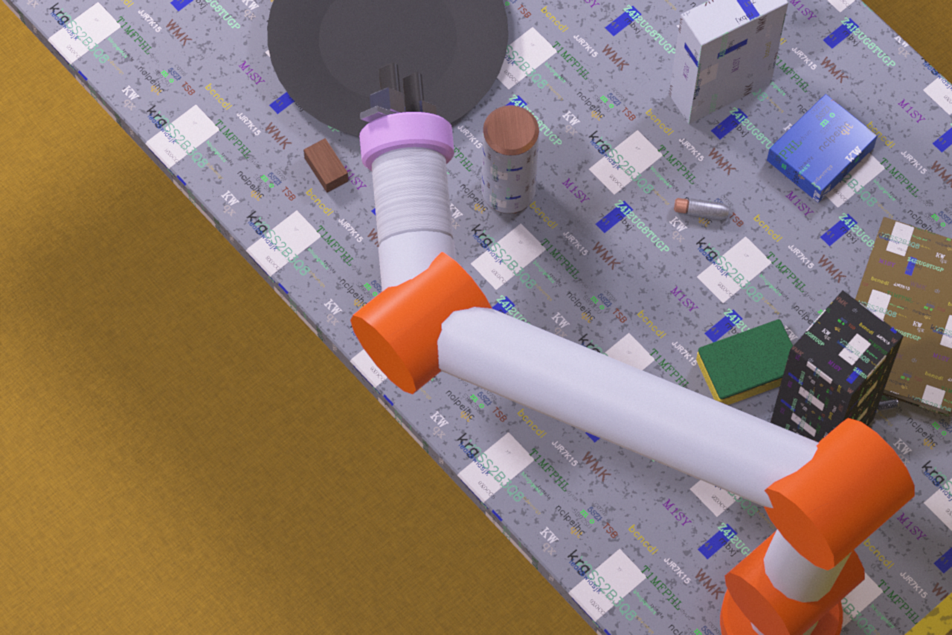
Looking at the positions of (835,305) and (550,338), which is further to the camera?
(835,305)

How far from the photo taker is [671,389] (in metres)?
2.410

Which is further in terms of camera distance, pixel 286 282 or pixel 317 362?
pixel 317 362

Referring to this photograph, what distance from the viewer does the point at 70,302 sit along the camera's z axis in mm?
3549

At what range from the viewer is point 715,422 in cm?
238.6

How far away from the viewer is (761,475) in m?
2.368

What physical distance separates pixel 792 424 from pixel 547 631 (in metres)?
0.729

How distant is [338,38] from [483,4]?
5.90 inches

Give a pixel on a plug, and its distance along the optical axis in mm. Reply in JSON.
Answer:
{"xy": [701, 208], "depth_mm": 2876}

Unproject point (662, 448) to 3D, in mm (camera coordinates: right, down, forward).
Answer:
(152, 107, 2399)

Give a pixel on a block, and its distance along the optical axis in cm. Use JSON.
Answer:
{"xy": [326, 165], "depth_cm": 288.8}

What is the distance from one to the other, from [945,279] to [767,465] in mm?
554

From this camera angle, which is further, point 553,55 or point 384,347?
point 553,55

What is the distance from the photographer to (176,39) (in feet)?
9.728

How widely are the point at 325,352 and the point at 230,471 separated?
187 mm

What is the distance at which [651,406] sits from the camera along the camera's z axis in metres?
2.399

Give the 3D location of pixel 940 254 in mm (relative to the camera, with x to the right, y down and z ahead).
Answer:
(451, -61, 2862)

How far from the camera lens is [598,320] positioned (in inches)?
112.01

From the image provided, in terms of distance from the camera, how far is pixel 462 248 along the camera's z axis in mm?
2875
